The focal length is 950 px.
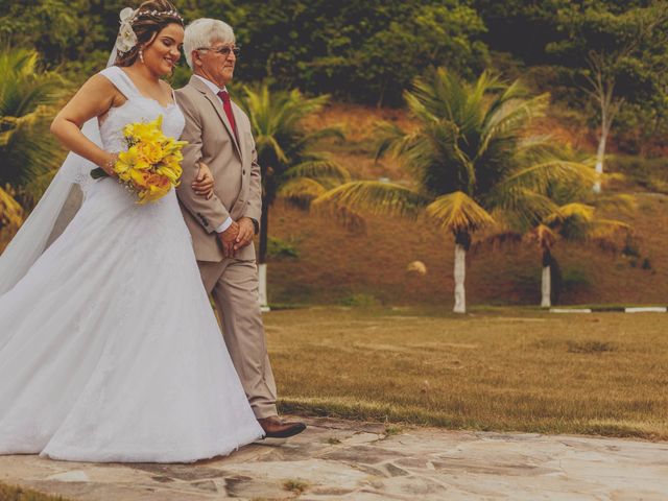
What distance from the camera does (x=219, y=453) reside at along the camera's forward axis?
14.7 ft

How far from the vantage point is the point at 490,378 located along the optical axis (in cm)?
877

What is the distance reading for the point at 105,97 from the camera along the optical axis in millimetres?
4812

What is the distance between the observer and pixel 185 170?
4.96m

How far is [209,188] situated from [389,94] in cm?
3795

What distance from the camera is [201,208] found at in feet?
16.3

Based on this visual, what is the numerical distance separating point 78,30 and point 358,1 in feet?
42.8

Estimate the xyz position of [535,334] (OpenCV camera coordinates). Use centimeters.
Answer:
(320, 133, 1505)

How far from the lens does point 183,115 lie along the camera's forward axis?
4980 millimetres

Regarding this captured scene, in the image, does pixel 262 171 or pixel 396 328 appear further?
pixel 262 171

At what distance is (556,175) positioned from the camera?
22.7 meters

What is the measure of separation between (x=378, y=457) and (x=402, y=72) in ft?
119

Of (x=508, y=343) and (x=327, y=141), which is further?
(x=327, y=141)

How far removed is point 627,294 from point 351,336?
1591 centimetres

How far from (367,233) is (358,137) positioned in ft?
30.4

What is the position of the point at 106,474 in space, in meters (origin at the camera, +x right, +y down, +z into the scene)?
(-0.99, 0.98, 4.14)

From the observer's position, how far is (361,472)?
14.3ft

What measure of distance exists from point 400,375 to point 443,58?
31863 mm

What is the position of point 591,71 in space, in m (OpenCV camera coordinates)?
(10.65, -7.41, 39.28)

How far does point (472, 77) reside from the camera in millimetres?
40812

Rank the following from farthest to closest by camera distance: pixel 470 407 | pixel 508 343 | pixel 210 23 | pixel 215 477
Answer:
1. pixel 508 343
2. pixel 470 407
3. pixel 210 23
4. pixel 215 477

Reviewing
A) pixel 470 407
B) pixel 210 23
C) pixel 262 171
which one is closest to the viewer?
pixel 210 23

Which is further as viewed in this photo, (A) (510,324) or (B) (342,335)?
(A) (510,324)
